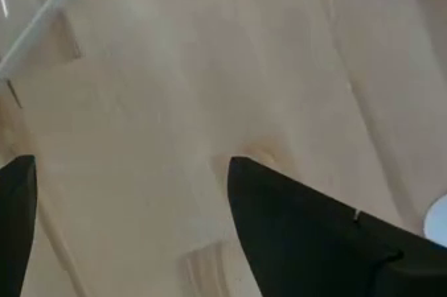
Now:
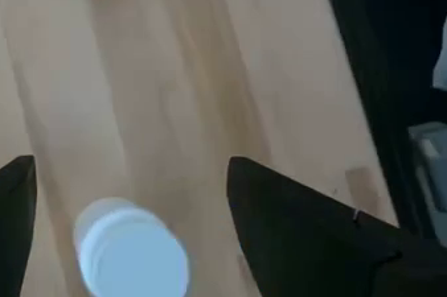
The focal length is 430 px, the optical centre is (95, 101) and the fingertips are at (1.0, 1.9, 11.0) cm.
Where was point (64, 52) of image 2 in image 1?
[399, 60]
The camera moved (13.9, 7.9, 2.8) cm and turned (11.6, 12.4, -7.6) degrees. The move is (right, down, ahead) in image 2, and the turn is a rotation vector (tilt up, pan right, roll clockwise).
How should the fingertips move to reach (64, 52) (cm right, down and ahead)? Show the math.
Same point in image 1: (399, 60)
Lens distortion: small
Corrected for the turn = (399, 60) rotated by (-11.6, -12.4, 7.6) degrees = (275, 178)
Parallax in x = 275 - 64 = 211 px
Pixels from centre = 275 - 95 = 180 px
Depth = (focal length * move right - pixels from centre * move ahead) / parallax = (430 * 13.9 - 180 * 2.8) / 211 = (5977 - 504) / 211 = 5473 / 211 = 25.9 cm
Right of the camera = (x - centre x) * depth / focal length = (64 - 95) * 25.9 / 430 = -1.9 cm
Down from the camera = (y - centre y) * depth / focal length = (52 - 101) * 25.9 / 430 = -3.0 cm
From the fingertips = (right, down, depth) - fingertips = (-1.9, -3.0, 25.9) - (1.0, 1.9, 11.0) = (-2.9, -4.9, 14.9) cm
Would closing now pinch that exact spot? no
